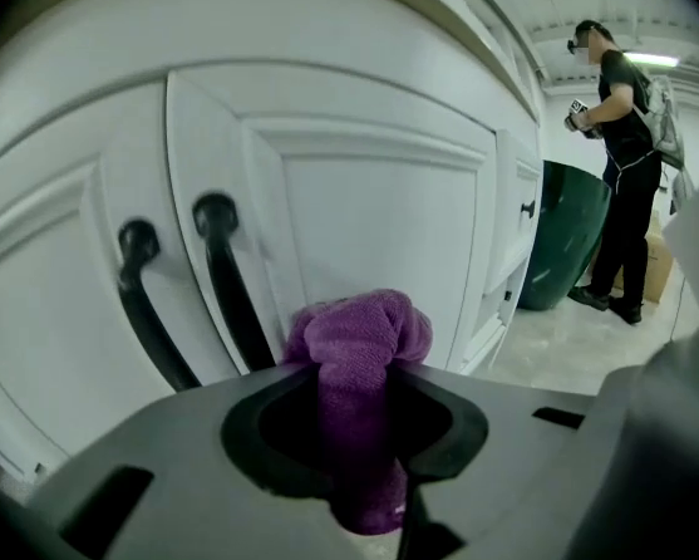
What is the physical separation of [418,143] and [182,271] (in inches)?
6.34

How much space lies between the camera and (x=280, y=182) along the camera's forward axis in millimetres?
81

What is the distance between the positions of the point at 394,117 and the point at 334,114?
43 mm

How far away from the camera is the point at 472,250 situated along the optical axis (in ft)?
0.635

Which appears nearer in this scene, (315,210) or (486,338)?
(315,210)

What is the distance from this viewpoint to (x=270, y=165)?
0.075 meters

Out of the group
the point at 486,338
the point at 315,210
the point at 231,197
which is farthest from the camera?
the point at 486,338

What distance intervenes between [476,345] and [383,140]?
1.619 feet

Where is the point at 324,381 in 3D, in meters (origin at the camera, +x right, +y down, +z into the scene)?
(-0.011, 0.047, 0.082)

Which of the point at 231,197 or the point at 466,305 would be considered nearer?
the point at 231,197

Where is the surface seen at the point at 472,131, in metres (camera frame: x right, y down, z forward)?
(0.120, -0.142, 0.132)

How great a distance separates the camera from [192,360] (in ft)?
0.280

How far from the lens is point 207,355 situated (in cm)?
8.9

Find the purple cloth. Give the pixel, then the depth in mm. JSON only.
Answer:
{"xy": [358, 334], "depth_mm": 86}

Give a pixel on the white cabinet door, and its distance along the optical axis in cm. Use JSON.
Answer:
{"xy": [375, 222], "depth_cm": 11.7}

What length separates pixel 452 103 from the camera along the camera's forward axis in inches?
4.35

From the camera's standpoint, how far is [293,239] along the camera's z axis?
9.4cm

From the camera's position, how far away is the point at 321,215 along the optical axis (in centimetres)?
9.8

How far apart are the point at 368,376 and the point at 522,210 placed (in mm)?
371
